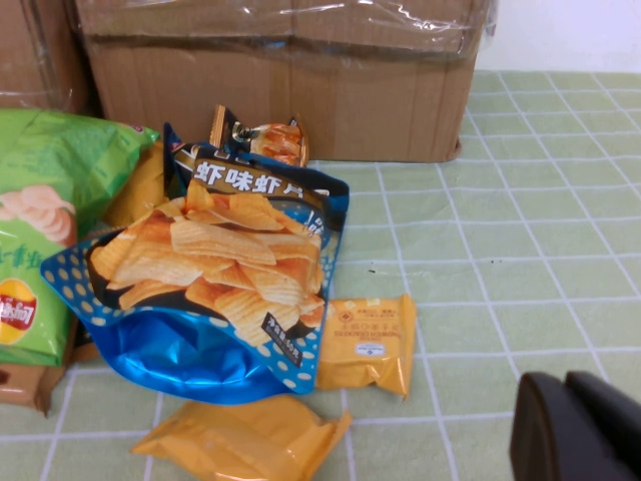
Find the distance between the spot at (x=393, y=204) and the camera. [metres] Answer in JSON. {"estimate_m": 0.454}
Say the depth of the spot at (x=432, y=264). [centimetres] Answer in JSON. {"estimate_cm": 40.5}
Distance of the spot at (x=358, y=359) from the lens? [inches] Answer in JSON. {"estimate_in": 12.3}
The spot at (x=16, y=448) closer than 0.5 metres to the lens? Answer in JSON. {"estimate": true}
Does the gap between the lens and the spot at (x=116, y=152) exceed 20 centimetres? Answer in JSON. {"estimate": true}
